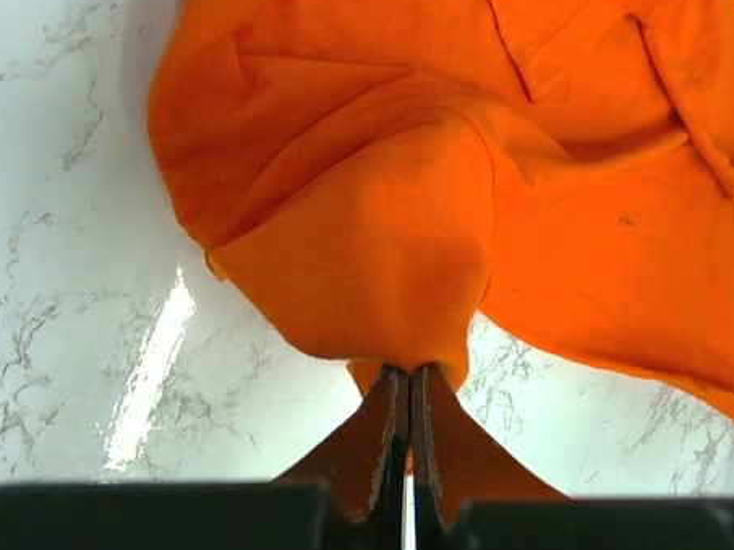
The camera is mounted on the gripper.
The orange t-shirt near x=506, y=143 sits 28.0 centimetres from the camera.
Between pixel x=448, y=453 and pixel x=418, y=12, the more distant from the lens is pixel x=418, y=12.
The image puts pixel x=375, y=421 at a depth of 10.2 centimetres.
